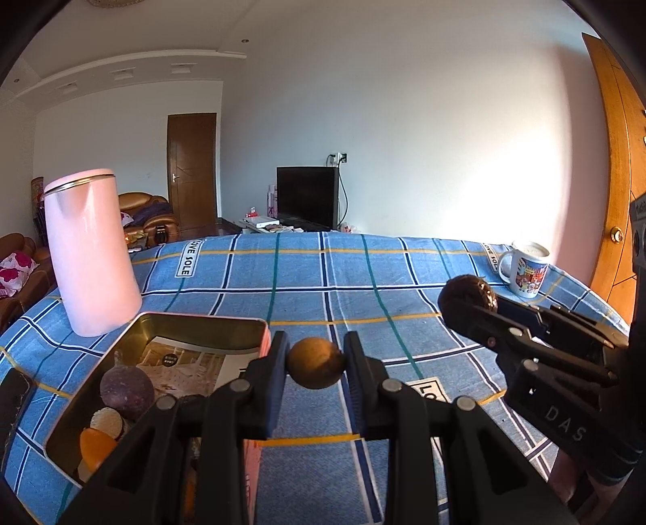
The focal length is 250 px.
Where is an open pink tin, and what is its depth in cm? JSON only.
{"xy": [202, 323], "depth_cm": 22.9}
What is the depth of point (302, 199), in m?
1.887
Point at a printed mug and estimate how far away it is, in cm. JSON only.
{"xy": [525, 269], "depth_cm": 35.0}
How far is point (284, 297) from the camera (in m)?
0.353
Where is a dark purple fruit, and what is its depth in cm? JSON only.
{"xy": [126, 390], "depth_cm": 13.2}
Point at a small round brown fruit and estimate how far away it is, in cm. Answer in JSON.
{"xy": [316, 362], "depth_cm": 10.1}
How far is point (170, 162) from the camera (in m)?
3.320
